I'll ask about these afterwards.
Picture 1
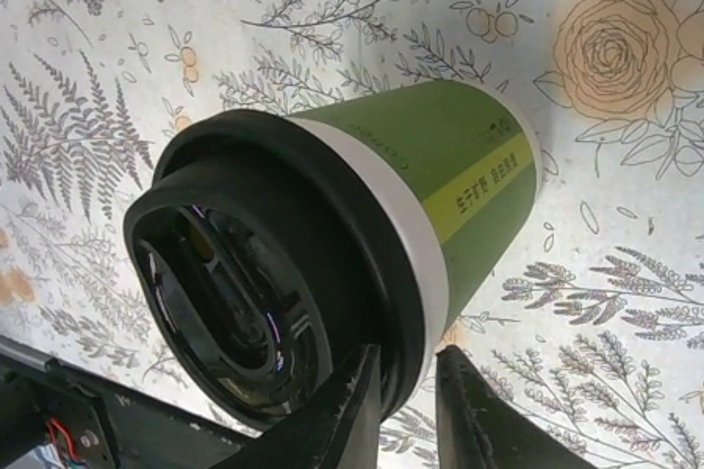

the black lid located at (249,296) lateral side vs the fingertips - left
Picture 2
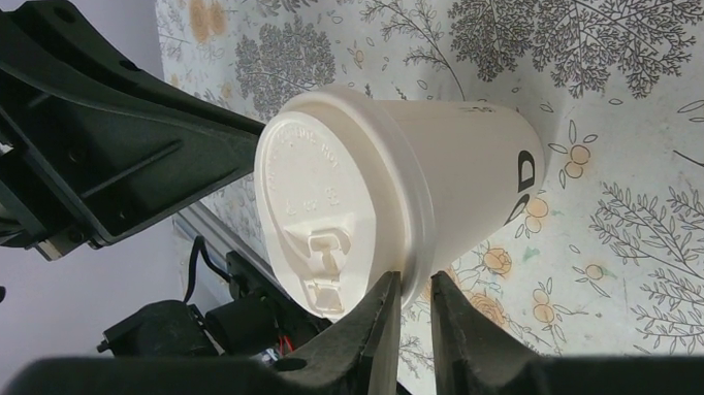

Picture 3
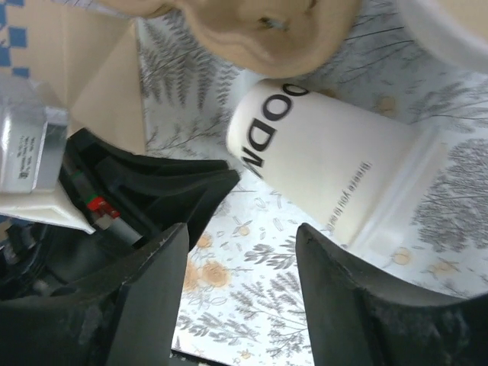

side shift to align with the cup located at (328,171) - 0.047m to the right
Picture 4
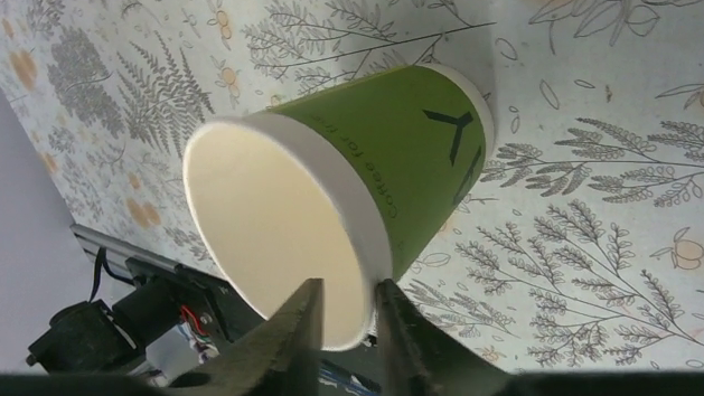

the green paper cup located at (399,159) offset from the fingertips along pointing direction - 0.031m
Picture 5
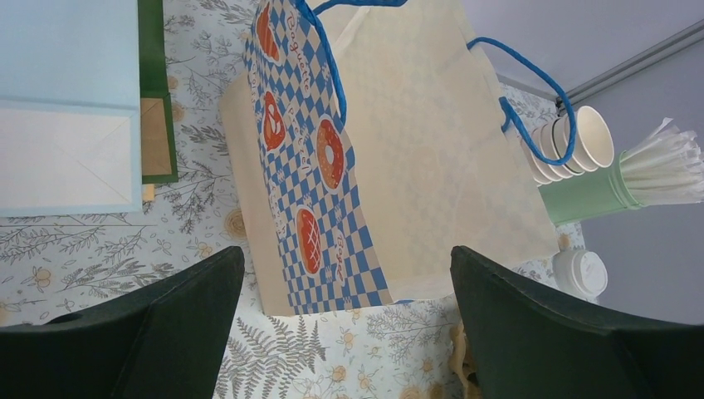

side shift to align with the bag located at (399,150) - 0.053m to the right
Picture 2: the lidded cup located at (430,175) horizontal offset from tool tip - 0.005m to the right
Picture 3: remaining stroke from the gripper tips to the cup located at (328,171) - 0.039m
